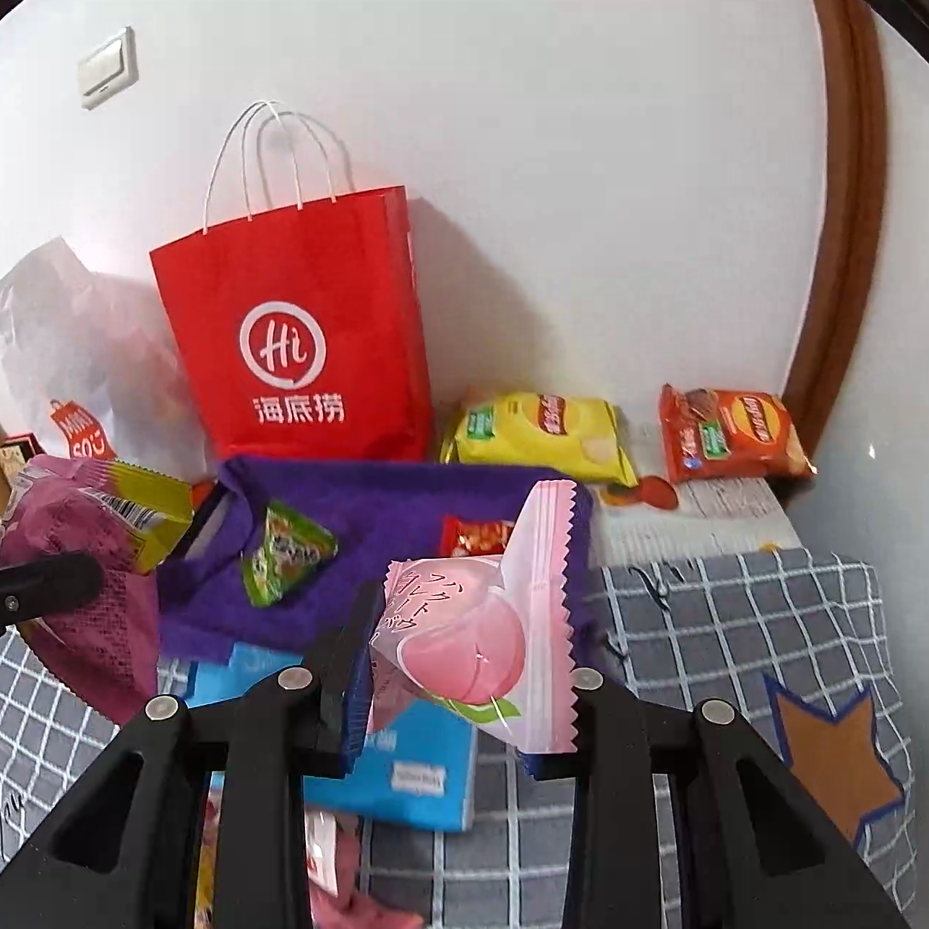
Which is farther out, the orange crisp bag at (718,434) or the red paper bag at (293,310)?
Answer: The orange crisp bag
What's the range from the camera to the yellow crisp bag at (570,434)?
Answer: About 42.4 centimeters
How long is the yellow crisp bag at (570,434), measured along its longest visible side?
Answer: About 16.3 centimeters
